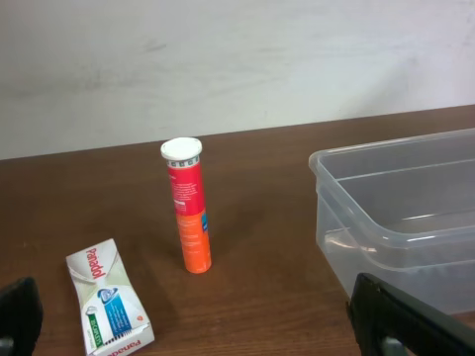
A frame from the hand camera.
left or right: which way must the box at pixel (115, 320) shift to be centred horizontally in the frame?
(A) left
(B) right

(B) right

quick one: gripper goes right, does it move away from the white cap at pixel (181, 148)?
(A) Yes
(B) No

(A) Yes

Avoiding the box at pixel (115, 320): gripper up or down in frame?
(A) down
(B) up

(B) up

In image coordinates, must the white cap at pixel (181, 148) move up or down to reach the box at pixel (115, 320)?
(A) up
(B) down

(B) down

